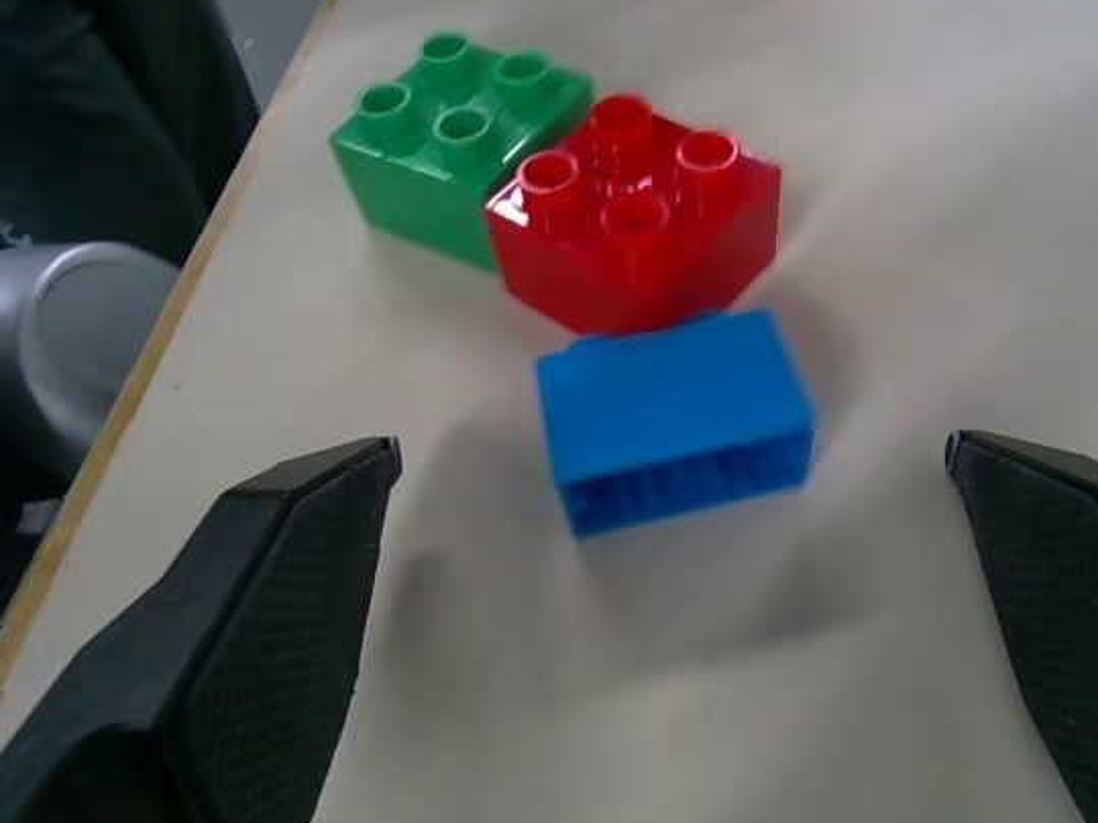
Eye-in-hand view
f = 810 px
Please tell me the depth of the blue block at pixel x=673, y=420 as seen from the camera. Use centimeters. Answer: I'd say 9.5 centimeters.
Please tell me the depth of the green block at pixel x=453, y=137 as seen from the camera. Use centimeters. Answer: I'd say 12.2 centimeters.
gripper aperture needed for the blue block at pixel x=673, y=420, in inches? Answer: Something like 1.2 inches.
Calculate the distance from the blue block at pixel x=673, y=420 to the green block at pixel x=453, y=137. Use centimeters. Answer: My estimate is 6.0 centimeters.
